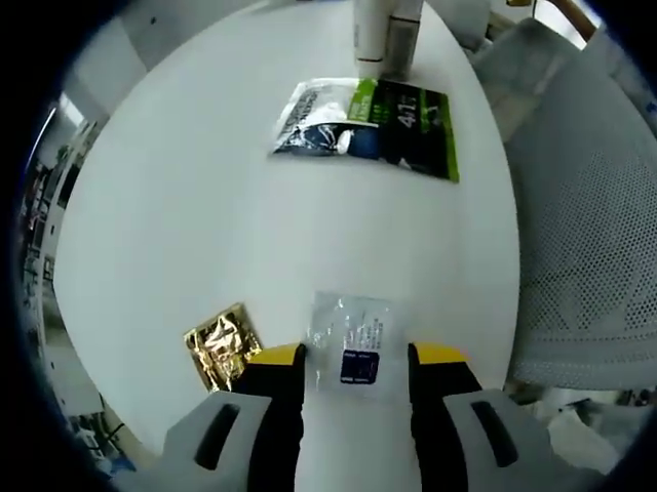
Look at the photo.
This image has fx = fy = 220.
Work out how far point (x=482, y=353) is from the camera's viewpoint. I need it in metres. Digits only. 0.118
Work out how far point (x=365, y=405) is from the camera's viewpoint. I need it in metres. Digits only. 0.113
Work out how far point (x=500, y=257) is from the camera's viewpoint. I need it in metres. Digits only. 0.134
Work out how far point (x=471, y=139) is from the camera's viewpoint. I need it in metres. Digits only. 0.160
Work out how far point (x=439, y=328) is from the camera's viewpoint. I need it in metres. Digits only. 0.124
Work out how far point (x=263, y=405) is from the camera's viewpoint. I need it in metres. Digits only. 0.057
